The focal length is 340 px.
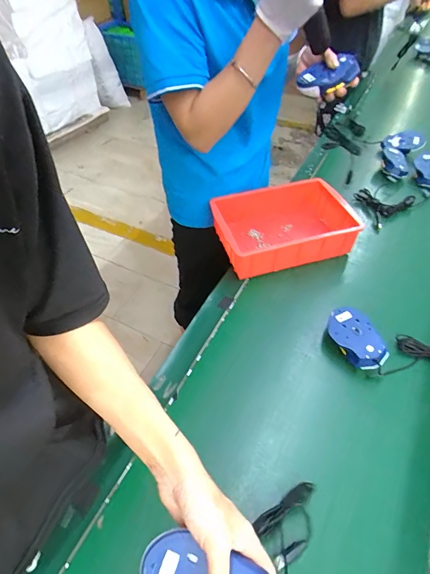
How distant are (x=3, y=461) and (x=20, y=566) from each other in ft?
0.462

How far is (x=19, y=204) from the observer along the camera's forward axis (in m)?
0.238

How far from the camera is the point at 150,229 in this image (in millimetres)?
1967

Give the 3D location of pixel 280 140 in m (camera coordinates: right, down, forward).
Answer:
(0.495, -1.103, 2.577)

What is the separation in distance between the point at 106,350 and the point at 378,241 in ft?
2.294

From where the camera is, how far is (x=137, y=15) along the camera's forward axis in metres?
0.532

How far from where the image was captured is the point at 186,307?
3.292ft

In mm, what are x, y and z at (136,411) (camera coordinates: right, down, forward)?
(-81, 127, 348)

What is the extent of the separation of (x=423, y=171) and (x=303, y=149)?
5.650ft

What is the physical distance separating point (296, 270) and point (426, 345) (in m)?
0.285

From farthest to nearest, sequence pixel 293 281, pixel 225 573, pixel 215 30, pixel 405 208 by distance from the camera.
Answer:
pixel 405 208
pixel 293 281
pixel 215 30
pixel 225 573

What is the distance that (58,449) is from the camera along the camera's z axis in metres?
0.356

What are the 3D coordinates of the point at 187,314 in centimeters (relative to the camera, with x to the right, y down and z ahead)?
(-8.4, 8.2, 102.2)

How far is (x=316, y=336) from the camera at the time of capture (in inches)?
24.92

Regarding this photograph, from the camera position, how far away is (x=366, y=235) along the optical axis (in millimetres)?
823

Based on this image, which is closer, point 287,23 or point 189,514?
point 189,514

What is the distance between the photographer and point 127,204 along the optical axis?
2.104m

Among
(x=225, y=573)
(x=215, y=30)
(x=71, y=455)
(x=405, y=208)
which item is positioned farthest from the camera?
(x=405, y=208)

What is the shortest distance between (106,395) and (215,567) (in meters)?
0.179

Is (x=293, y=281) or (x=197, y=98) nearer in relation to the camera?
(x=197, y=98)

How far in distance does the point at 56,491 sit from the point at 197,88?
1.978 ft

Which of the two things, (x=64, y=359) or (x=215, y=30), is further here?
(x=215, y=30)

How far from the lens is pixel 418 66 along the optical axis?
5.315ft
